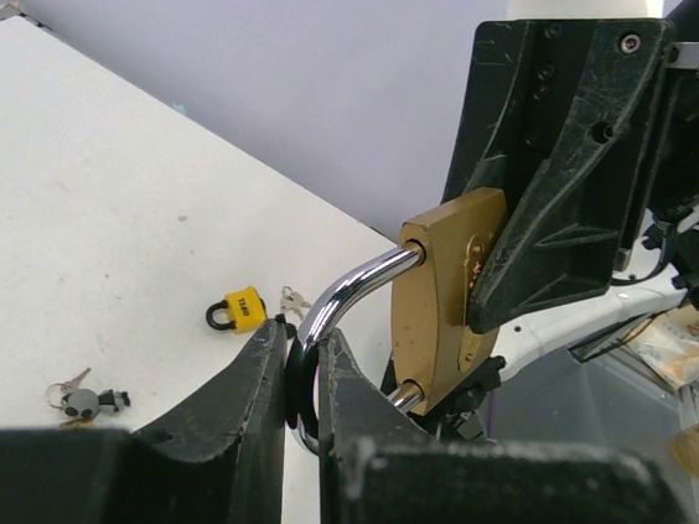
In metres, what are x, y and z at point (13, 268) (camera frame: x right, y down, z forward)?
(-0.346, 0.006, 0.531)

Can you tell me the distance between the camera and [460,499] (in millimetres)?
31

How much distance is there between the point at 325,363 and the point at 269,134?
2.520ft

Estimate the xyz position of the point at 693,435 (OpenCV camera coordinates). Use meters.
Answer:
(0.520, 0.263, 0.823)

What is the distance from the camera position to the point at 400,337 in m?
0.17

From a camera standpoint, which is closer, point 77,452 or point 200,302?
point 77,452

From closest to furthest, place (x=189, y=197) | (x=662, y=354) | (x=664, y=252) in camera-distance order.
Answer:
1. (x=664, y=252)
2. (x=189, y=197)
3. (x=662, y=354)

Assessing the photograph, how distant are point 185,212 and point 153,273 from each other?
110 mm

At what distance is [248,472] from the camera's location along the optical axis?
0.06 metres

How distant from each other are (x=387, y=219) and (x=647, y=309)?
42.8cm

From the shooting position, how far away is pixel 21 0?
0.80 m

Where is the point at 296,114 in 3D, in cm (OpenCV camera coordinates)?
(-8.0, -22.1, 80.7)

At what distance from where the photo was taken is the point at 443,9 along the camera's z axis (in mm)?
669

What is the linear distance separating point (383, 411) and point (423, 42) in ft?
2.27

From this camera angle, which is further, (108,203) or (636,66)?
(108,203)

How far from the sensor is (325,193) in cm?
87.9

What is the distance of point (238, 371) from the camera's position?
105 mm

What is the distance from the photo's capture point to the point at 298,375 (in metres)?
0.13

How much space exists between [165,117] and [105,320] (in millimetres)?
358

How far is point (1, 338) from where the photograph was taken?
0.48 m

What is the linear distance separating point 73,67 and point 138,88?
9.0 cm

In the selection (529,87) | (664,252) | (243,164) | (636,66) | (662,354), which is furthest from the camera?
(662,354)

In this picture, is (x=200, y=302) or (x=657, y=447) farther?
(x=657, y=447)
